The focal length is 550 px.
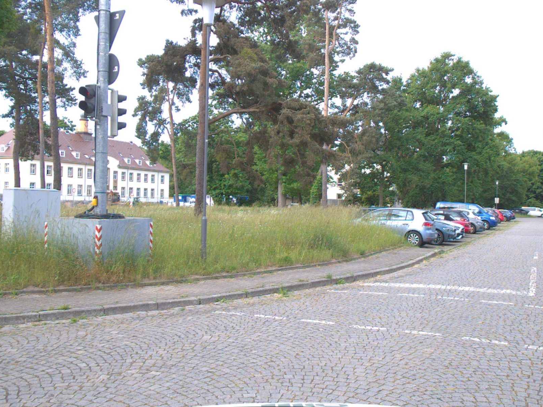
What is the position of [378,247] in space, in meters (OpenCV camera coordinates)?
(3.37, 1.33, 17.26)

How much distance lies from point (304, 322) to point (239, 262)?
4.31m

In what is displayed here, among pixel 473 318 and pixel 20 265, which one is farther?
pixel 20 265

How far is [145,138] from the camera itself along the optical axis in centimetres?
7368

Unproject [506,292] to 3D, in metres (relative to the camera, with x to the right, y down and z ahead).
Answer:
(4.33, 1.56, 10.05)

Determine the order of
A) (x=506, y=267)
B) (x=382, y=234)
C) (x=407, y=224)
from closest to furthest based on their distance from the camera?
(x=506, y=267)
(x=382, y=234)
(x=407, y=224)

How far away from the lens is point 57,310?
7.69 metres

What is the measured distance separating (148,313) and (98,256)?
1908 millimetres

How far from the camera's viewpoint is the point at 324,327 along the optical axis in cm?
710

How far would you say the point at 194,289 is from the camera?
9684mm

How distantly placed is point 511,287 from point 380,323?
15.6 feet

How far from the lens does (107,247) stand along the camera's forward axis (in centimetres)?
956

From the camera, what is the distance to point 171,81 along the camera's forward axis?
2891cm

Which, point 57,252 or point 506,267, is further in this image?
point 506,267

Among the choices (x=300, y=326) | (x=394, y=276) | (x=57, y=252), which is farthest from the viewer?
(x=394, y=276)

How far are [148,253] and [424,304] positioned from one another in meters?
5.07

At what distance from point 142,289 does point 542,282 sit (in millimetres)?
8217

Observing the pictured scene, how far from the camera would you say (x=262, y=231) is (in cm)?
1319

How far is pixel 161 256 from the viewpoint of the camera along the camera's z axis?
10652 millimetres

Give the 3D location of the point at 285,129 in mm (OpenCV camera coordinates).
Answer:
(602, -2907, 22553)

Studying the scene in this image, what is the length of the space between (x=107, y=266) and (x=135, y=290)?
0.63m

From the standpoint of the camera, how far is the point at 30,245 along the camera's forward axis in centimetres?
937

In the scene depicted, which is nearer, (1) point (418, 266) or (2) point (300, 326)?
(2) point (300, 326)
